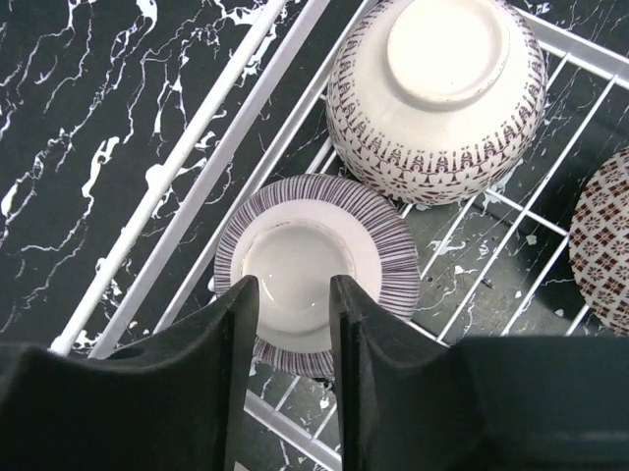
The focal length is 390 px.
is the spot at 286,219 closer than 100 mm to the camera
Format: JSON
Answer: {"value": false}
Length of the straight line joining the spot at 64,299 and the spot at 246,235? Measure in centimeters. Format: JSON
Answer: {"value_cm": 20.3}
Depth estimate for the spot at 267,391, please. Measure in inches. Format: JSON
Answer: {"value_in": 10.5}
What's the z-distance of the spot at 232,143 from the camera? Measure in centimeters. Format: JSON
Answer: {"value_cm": 16.9}
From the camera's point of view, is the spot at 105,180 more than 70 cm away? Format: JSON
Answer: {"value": false}
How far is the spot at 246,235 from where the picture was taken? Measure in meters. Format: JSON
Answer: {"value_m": 0.178}
